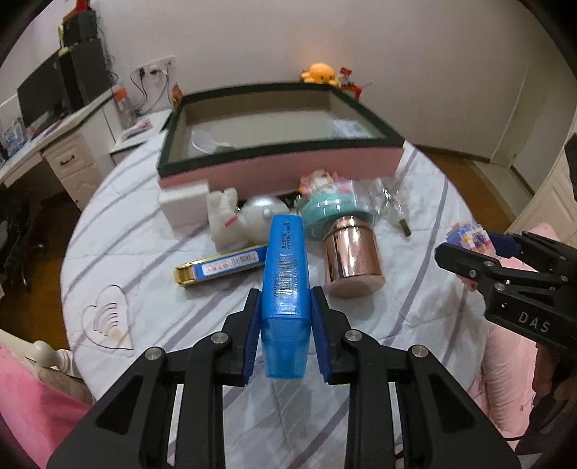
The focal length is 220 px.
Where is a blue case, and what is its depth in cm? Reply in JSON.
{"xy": [285, 311], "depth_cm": 9.9}
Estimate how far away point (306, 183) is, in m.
0.222
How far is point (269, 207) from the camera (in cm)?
16.9
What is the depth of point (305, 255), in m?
0.127
